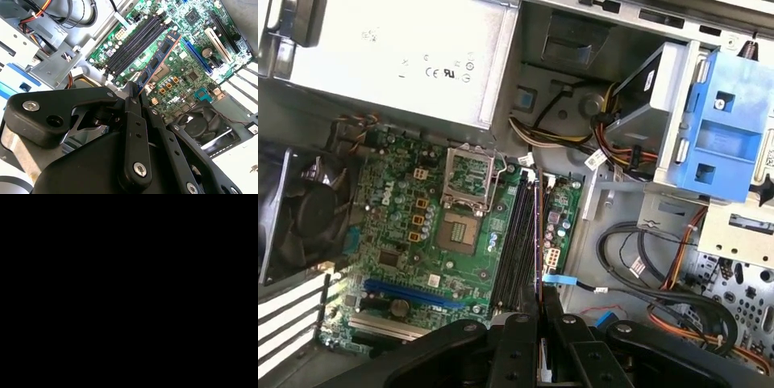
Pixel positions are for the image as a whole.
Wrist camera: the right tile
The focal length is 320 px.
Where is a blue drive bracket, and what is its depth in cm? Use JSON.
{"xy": [725, 138], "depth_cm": 19.0}
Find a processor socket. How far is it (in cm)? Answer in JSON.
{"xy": [459, 235], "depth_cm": 34.2}
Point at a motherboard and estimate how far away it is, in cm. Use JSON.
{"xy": [395, 243], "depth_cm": 34.4}
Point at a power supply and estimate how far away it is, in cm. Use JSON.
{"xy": [395, 56], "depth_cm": 19.6}
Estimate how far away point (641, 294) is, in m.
0.341
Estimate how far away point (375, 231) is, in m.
0.343
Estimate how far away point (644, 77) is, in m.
0.218
